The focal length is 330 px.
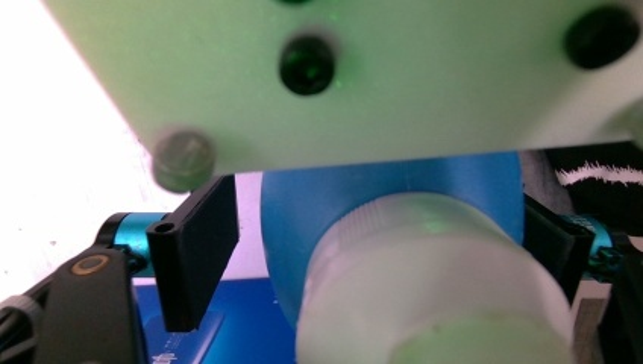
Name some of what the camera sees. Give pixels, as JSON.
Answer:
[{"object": "pale green plate", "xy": [379, 75]}]

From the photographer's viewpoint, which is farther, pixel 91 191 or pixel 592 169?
pixel 592 169

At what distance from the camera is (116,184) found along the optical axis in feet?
0.961

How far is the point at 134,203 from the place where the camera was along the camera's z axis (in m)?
0.299

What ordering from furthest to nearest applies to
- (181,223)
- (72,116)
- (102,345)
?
(72,116), (181,223), (102,345)

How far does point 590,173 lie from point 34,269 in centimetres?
57.3

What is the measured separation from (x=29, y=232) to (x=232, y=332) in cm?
23.0

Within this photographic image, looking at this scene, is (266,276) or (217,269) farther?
(266,276)

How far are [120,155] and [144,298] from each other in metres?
0.135

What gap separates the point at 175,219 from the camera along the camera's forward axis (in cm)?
7.9

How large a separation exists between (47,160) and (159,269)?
29.7 cm

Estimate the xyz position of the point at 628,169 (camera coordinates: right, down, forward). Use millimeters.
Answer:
(293, -12, 309)

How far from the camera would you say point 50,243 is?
0.318 m

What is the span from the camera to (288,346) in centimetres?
23.9

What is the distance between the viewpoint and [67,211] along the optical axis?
1.000ft

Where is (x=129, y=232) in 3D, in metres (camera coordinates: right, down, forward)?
(-0.046, 0.013, 0.079)

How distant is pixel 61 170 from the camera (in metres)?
0.291

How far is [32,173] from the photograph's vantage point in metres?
0.293
